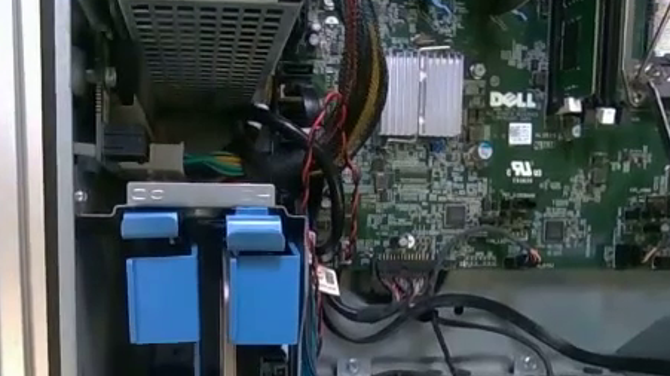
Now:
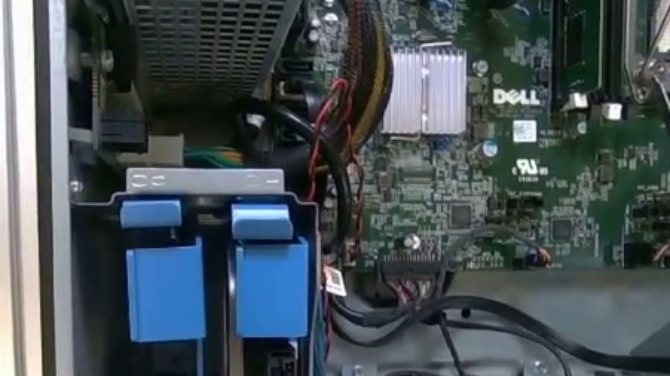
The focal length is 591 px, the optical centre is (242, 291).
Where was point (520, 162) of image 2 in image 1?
[515, 164]
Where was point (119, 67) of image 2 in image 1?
[122, 82]
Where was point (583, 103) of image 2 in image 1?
[577, 107]
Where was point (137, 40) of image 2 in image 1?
[139, 54]
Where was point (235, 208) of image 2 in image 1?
[229, 220]
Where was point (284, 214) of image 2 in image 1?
[276, 226]
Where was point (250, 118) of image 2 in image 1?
[249, 122]
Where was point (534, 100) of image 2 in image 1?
[530, 103]
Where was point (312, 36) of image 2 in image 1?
[313, 40]
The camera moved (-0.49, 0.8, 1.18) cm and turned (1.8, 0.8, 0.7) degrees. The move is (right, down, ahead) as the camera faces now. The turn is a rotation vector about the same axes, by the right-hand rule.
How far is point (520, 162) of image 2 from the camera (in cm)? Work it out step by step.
Same point in image 1: (515, 164)
Lens distortion: small
Without the rotation = (515, 164) rotated by (-1.8, -0.8, -0.7) degrees = (502, 181)
Shift in y = 181 - 162 = 19 px
Pixels from centre = 181 - 291 = -110 px
Depth = (focal length * move down - pixels from centre * move ahead) / shift = (591 * 0.8 - (-110) * 1.18) / 19 = (472.8 - (-129.8)) / 19 = 602.6 / 19 = 31.7 cm
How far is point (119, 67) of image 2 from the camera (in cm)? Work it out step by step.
Same point in image 1: (122, 82)
Lens distortion: small
Without the rotation = (122, 82) rotated by (-1.8, -0.8, -0.7) degrees = (112, 104)
Shift in y = 104 - 67 = 37 px
Pixels from centre = 104 - 291 = -187 px
Depth = (focal length * move down - pixels from centre * move ahead) / shift = (591 * 0.8 - (-187) * 1.18) / 37 = (472.8 - (-220.66)) / 37 = 693.46 / 37 = 18.7 cm
